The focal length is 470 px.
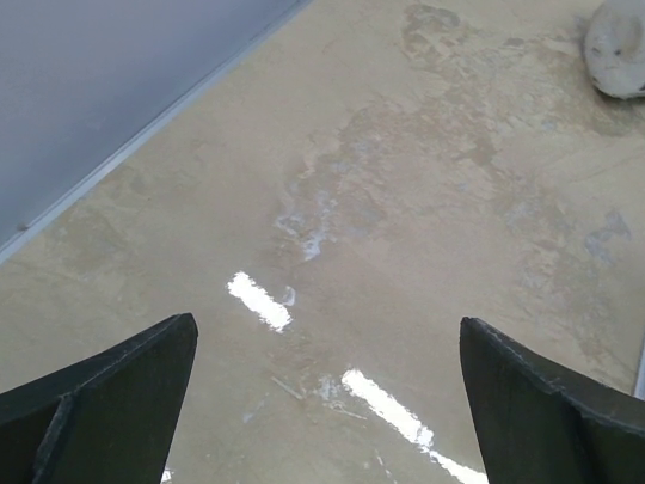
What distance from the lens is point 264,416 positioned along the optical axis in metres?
0.32

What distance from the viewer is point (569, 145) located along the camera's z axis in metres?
0.43

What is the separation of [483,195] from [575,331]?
0.14 m

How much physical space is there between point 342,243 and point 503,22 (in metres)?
0.30

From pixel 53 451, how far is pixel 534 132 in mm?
446

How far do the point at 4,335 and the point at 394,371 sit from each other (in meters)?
0.27

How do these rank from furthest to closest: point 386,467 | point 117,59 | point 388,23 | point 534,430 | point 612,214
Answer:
point 388,23, point 612,214, point 117,59, point 386,467, point 534,430

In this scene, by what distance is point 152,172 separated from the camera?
0.36 meters

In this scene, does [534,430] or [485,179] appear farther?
[485,179]

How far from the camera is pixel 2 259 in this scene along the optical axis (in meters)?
0.33

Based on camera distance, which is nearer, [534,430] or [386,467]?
[534,430]

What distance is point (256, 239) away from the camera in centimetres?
35.7

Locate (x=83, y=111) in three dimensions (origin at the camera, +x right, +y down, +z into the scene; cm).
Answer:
(-16.9, -9.2, 34.0)

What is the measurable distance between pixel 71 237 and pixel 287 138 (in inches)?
6.99

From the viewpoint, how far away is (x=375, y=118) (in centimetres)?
40.6

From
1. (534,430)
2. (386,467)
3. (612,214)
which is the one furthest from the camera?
(612,214)

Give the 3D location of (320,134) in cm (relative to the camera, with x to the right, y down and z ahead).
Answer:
(-0.1, -9.0, 39.4)

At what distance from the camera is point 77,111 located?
336 mm

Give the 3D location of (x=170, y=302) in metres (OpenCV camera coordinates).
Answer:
(-0.107, 0.043, 0.334)

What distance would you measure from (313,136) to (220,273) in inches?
5.42

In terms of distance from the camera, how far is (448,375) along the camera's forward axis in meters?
0.34

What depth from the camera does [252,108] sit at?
0.39 meters

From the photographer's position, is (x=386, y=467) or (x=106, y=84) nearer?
(x=386, y=467)
